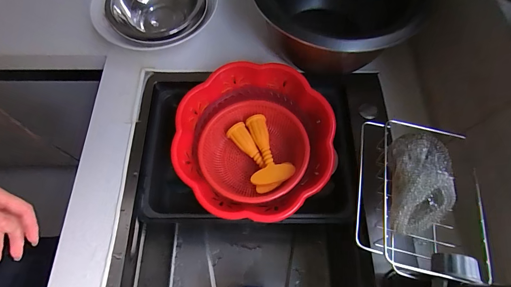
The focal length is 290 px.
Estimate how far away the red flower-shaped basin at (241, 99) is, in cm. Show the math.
Opposite edges: (170, 144), (333, 144)
True span ≈ 25.9 cm
Span in the image = 333 - 170 = 163 px
Depth = focal length · true span / span in the image = 290 · 25.9 / 163 = 46.1 cm
